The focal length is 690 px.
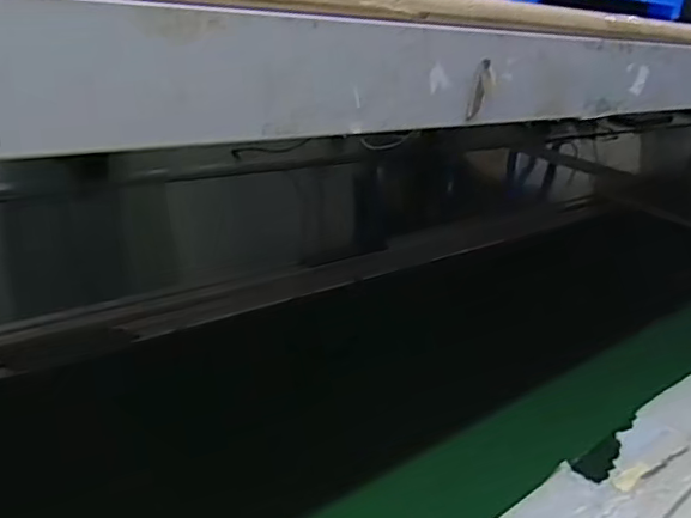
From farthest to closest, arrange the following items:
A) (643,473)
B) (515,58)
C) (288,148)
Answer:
(288,148)
(643,473)
(515,58)

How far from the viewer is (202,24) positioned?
0.23 m

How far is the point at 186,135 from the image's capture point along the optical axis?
9.84 inches

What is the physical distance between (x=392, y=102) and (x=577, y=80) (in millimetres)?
165

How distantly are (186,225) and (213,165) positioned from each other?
1.15 metres

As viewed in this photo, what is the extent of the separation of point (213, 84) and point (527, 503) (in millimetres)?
484

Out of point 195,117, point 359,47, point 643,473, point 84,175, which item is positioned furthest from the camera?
point 84,175

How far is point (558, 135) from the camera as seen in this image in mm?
2486

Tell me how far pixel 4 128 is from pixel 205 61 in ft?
0.23

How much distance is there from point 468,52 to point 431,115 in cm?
3.6

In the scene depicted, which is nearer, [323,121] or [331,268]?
[323,121]

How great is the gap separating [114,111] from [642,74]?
1.229ft

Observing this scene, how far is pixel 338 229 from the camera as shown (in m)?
1.91

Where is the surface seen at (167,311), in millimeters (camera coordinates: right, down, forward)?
(-216, 63, 839)

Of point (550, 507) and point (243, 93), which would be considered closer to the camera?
point (243, 93)

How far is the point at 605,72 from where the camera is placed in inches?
17.00

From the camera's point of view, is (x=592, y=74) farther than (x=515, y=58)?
Yes

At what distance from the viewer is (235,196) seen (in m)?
2.73

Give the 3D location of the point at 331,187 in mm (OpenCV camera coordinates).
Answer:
(-39, -198, 1861)

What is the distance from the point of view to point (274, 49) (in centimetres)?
25.8

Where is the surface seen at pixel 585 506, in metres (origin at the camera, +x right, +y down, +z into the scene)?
(0.212, 0.218, 0.617)

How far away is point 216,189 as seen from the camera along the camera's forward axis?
8.614 feet

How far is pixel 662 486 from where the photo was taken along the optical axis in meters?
0.65
